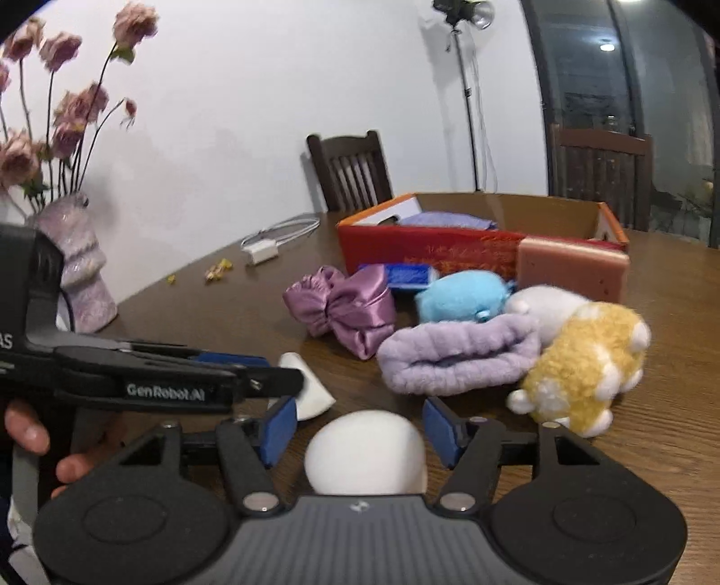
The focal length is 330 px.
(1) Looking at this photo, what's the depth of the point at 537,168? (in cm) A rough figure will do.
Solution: 156
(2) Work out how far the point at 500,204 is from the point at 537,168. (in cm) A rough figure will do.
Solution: 151
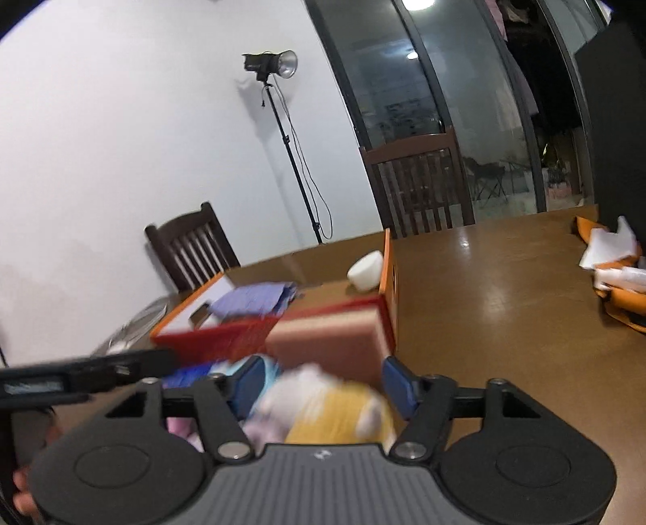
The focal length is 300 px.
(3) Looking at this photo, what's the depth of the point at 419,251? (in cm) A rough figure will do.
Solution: 53
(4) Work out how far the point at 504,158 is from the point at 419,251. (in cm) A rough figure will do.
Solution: 171
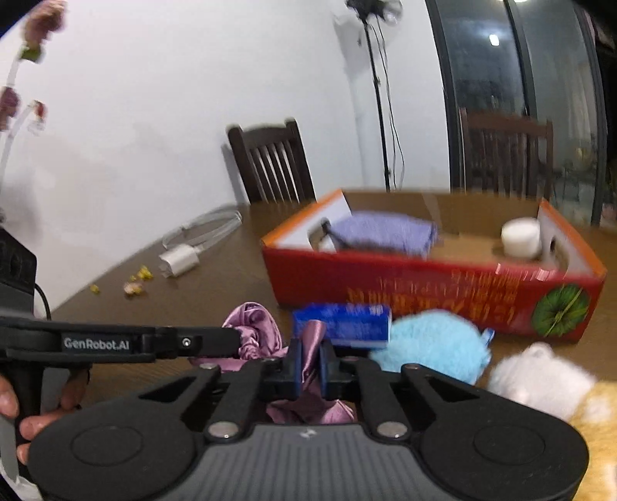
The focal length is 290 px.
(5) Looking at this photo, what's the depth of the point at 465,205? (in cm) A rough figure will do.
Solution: 37
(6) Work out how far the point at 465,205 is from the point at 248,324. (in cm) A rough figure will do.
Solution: 35
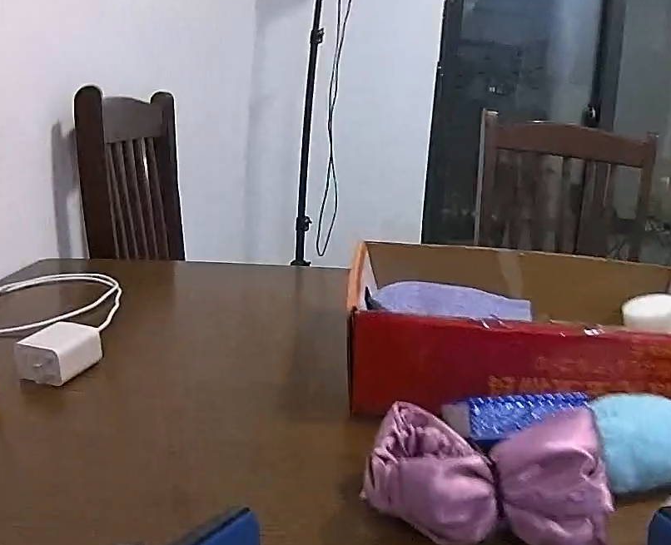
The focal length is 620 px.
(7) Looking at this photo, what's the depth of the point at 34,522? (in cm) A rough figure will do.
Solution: 27
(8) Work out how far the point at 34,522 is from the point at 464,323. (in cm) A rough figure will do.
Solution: 27
